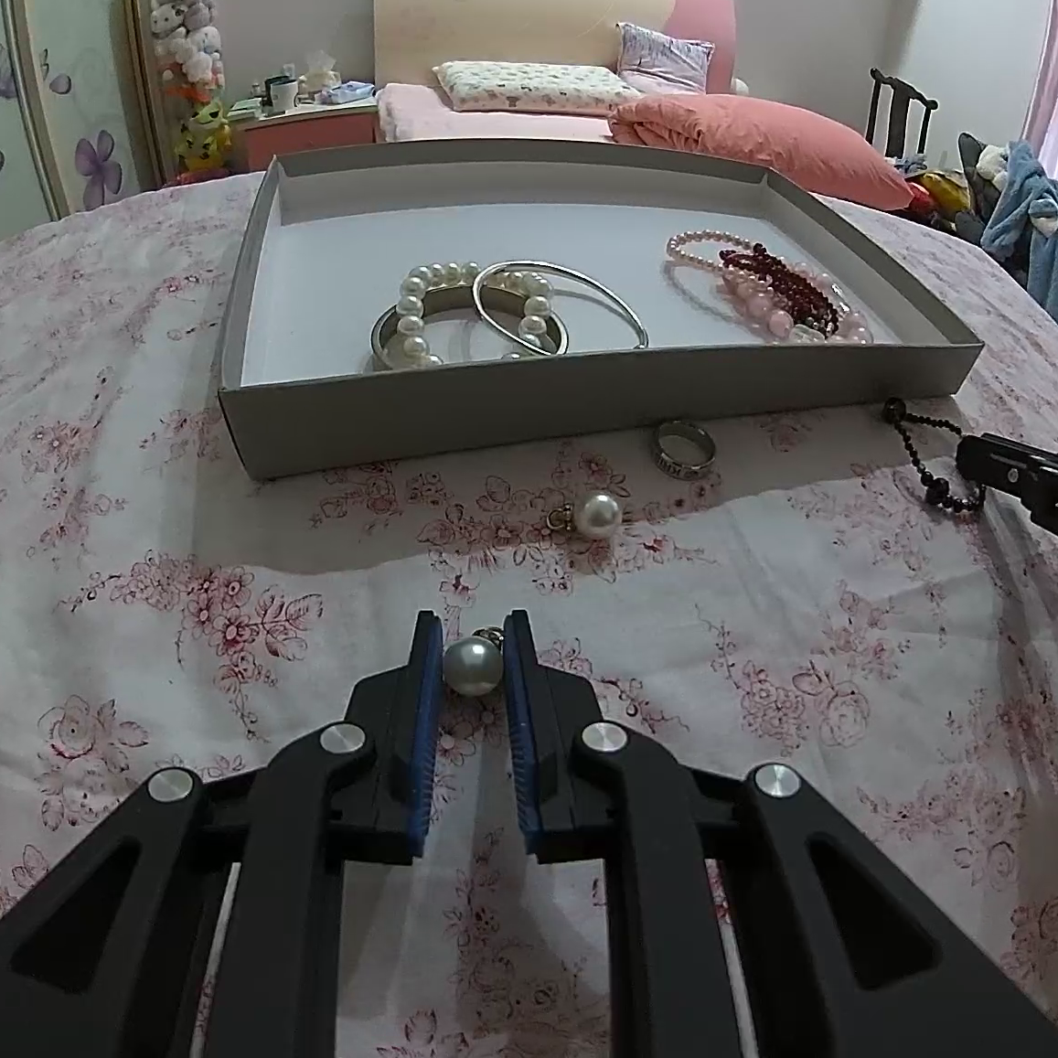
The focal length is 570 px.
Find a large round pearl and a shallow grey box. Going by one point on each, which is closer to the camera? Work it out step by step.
Large round pearl: at (471, 664), depth ≈ 12.0 cm
Shallow grey box: at (288, 425), depth ≈ 14.4 cm
Depths: 12.0 < 14.4
Closer to the camera: large round pearl
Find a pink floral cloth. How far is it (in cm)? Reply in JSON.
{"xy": [24, 586], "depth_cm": 12.8}
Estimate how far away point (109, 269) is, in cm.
25.0
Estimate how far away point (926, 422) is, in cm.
19.0
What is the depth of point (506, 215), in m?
0.278
